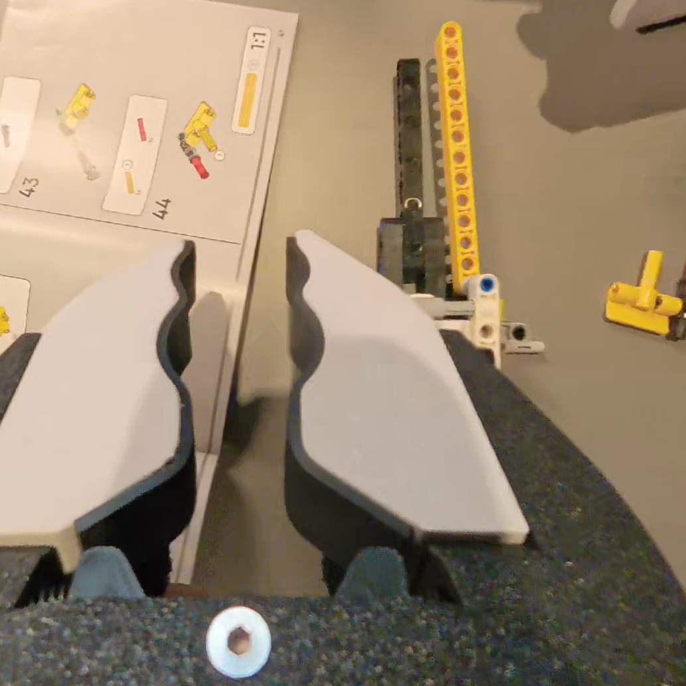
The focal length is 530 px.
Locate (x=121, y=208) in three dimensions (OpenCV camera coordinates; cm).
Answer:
(-9.1, -5.5, 19.7)

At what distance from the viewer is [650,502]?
24.9cm

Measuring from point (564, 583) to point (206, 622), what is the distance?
1.53 inches

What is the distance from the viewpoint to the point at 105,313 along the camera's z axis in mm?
91

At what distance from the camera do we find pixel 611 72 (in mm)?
234

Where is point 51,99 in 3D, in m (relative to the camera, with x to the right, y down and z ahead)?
(-0.126, -0.104, 0.197)

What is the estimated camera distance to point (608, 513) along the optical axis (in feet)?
0.246

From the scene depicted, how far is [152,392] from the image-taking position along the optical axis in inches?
3.10

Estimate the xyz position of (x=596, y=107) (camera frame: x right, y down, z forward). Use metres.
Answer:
(0.100, -0.100, 0.235)

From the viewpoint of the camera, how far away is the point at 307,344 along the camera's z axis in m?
0.103

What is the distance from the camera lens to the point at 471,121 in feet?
0.746

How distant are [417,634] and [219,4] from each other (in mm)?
236

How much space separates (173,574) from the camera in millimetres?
187

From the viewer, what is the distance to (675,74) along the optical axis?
0.238m
